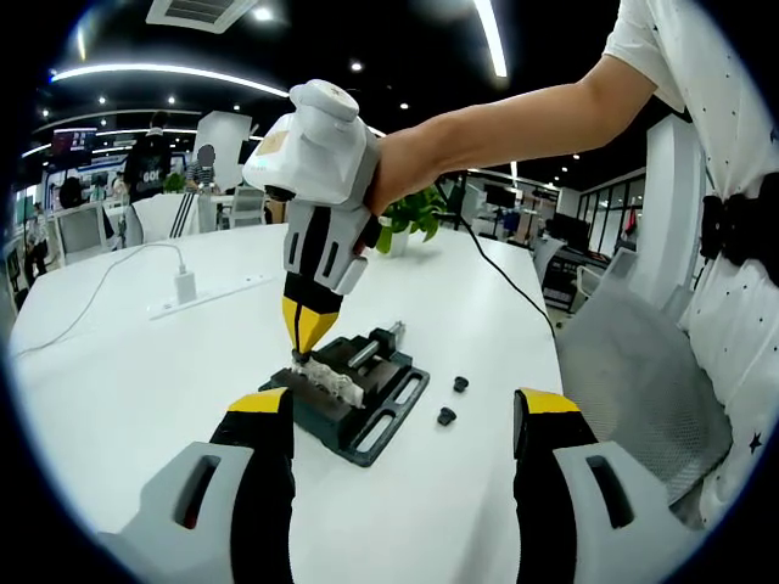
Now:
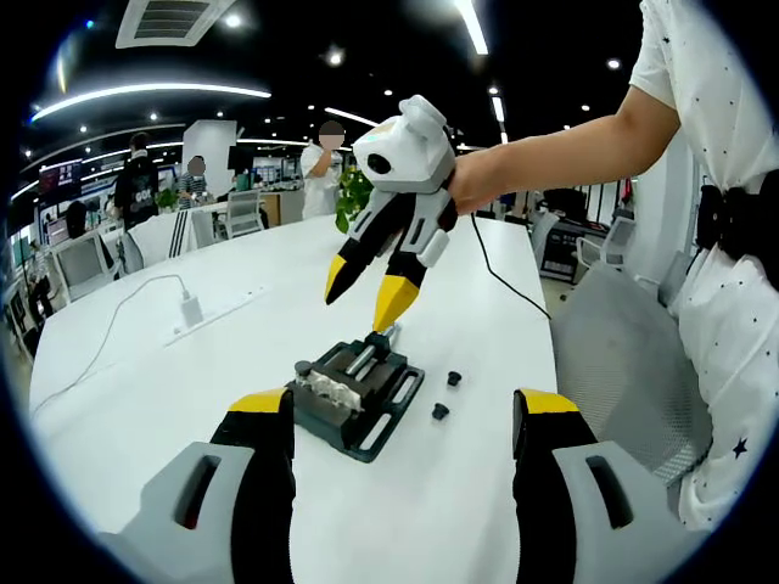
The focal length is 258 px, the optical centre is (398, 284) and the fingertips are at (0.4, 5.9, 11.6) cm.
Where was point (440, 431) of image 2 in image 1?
[445, 436]
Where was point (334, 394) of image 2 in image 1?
[333, 386]
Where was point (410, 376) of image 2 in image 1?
[414, 378]
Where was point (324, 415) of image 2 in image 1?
[320, 408]
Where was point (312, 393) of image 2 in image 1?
[308, 383]
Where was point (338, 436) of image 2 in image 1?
[334, 432]
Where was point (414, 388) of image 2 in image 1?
[418, 391]
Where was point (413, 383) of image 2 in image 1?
[417, 386]
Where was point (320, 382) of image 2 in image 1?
[319, 371]
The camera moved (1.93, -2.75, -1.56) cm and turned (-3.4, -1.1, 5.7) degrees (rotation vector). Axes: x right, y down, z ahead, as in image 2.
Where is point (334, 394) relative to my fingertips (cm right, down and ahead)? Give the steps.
In image 1: (333, 386)
Lens distortion: too large to triangulate
Depth by eye ≈ 22.6 cm
Right of the camera ≈ -6.2 cm
Down from the camera ≈ 10.6 cm
Offset = (right, down, depth) - fingertips = (-6.2, 10.6, 22.6) - (0.4, 5.9, 11.6) = (-6.6, 4.7, 11.0) cm
Between the fingers? no
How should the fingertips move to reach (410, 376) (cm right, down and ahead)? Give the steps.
In image 1: (414, 378)
Lens distortion: small
With the camera's turn undone = (414, 378) rotated by (3.4, 1.1, -5.7) degrees = (427, 359)
Shift in x = 427 - 410 = 17 px
Pixels from centre = 427 - 398 = 29 px
Depth = (focal length · move right - pixels from centre · move ahead) / shift = (258 · 1.93 - 29 · (-1.56)) / 17 = (497.94 - (-45.24)) / 17 = 543.18 / 17 = 32.0 cm
Right of the camera ≈ 1.5 cm
Down from the camera ≈ 11.9 cm
Offset = (right, down, depth) - fingertips = (1.5, 11.9, 32.0) - (0.4, 5.9, 11.6) = (1.1, 6.0, 20.4) cm
Between the fingers? no
